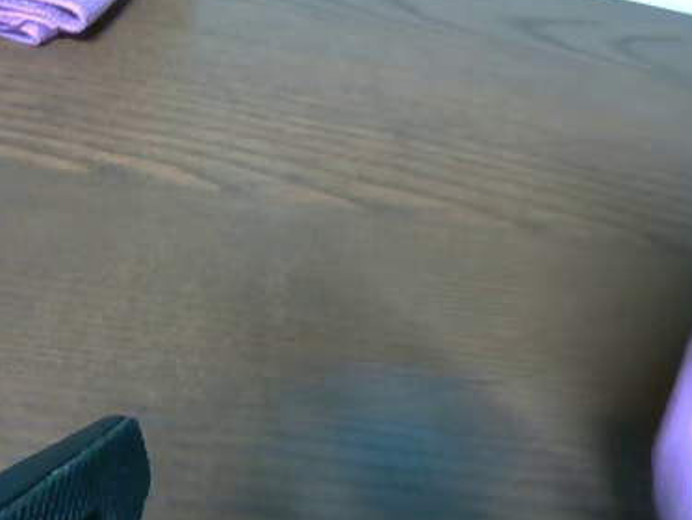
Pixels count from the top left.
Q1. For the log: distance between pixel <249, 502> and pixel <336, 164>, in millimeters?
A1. 188 mm

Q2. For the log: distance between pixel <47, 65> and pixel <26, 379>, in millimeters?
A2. 208 mm

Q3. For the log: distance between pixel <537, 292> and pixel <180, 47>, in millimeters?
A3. 272 mm

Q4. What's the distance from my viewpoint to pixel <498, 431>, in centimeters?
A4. 24.8 cm

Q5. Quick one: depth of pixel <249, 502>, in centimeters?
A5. 22.0 cm

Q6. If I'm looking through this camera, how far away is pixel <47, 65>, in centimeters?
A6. 36.6 cm

